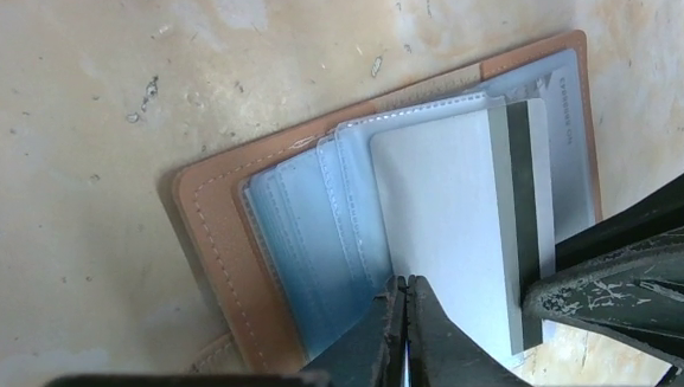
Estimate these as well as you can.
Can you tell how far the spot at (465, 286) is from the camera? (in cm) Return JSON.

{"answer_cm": 15.7}

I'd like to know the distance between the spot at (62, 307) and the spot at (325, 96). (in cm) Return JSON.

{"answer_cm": 7.7}

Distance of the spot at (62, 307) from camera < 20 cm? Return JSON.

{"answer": true}

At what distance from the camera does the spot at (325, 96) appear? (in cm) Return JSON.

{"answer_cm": 13.9}

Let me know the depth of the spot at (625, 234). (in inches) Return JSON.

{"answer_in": 5.9}

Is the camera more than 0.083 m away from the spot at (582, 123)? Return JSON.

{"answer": true}

